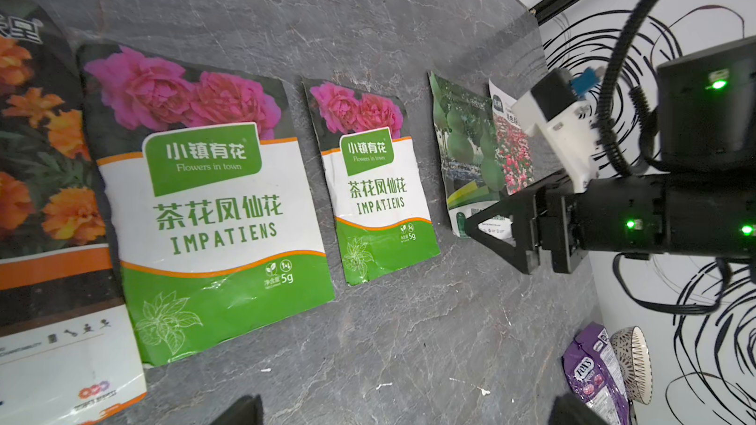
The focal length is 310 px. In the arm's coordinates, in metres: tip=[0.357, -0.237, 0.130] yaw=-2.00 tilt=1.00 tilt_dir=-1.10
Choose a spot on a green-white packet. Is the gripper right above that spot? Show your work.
Green-white packet: pixel (385, 227)
Spot straight below the gripper: (256, 361)
Error right in the image ≈ 0.090 m
Error up in the image ≈ 0.089 m
Image right, in the arm's axes = (cos(yaw), sin(yaw)) = (cos(-2.00), sin(-2.00)) = (-0.416, -0.909)
Image up, in the arm's axes = (-sin(yaw), cos(yaw)) = (0.909, -0.416)
Move = error right * image right + error up * image up = 0.090 * (-0.416, -0.909) + 0.089 * (0.909, -0.416) = (0.043, -0.119) m
New position = tip + move = (0.357, -0.237) + (0.043, -0.119) = (0.400, -0.356) m
Distance to move = sqrt(0.043^2 + (-0.119)^2) = 0.127 m
Lined up (within 0.02 m)? 0.127 >= 0.02, so no
